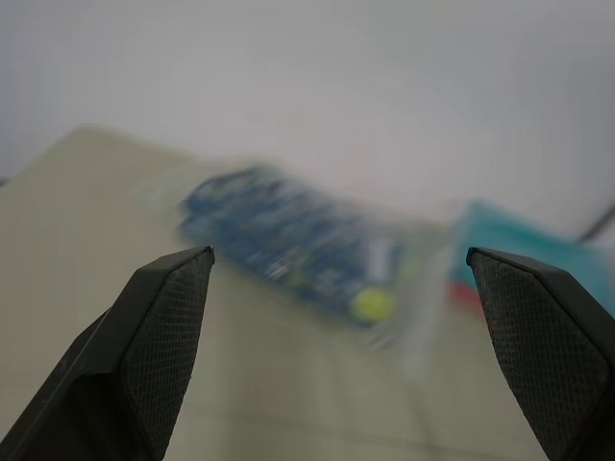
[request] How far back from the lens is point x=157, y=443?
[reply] 0.067 meters from the camera.
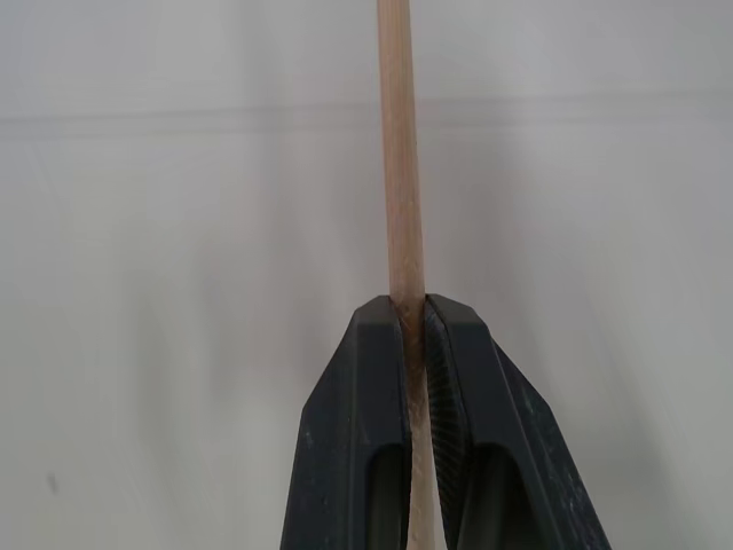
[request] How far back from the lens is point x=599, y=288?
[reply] 0.132 meters from the camera.
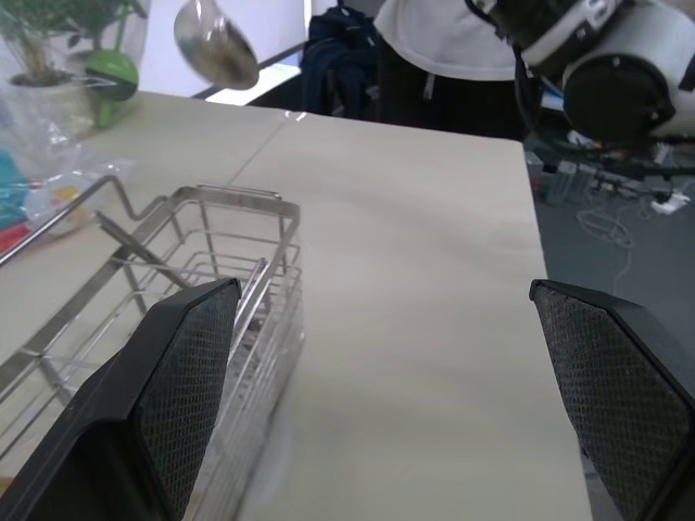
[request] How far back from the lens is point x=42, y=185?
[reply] 0.433 meters from the camera.
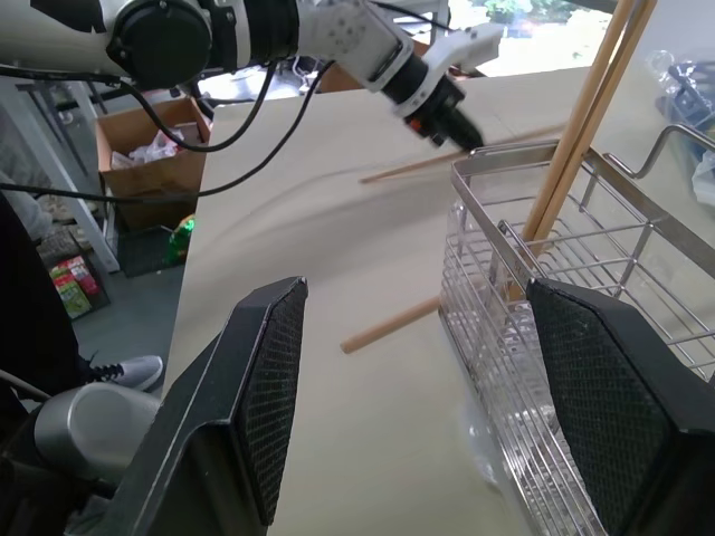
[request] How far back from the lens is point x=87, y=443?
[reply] 0.405 meters from the camera.
